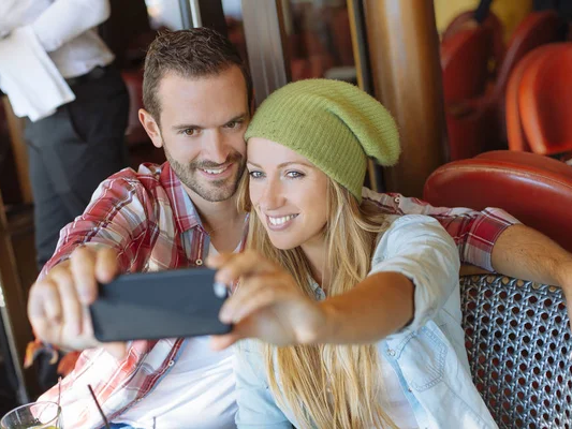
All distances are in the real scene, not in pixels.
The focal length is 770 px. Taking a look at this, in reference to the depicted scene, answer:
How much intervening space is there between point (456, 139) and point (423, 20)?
4.56 feet

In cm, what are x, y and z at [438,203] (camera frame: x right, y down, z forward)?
(34, -2, 170)

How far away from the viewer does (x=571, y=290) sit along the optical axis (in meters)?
1.24

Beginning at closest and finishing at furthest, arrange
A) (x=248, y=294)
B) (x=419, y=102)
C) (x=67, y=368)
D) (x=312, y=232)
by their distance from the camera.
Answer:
(x=248, y=294) → (x=312, y=232) → (x=419, y=102) → (x=67, y=368)

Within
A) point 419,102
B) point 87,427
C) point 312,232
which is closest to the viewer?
point 312,232

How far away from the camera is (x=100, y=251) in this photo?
913 mm

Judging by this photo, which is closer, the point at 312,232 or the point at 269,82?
the point at 312,232

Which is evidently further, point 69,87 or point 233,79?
point 69,87

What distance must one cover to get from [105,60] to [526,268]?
5.39 ft

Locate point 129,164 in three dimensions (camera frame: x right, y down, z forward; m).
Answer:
(-0.56, -0.18, 2.74)

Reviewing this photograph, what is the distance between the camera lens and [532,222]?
5.08 feet

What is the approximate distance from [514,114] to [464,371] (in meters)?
1.49

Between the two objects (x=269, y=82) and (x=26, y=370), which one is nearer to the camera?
(x=269, y=82)

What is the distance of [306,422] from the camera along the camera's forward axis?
1.46 meters

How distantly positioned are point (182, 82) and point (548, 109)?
4.88 feet

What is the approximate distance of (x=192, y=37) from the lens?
1.72 metres

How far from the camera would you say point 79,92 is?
8.15ft

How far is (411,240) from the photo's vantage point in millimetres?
1287

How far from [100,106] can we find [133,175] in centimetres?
81

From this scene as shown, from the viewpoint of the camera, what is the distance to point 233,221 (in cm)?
184

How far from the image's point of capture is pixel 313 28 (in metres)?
5.20

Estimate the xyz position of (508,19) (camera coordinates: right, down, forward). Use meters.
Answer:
(1.50, -1.32, 5.22)

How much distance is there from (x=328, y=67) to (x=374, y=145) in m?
3.57
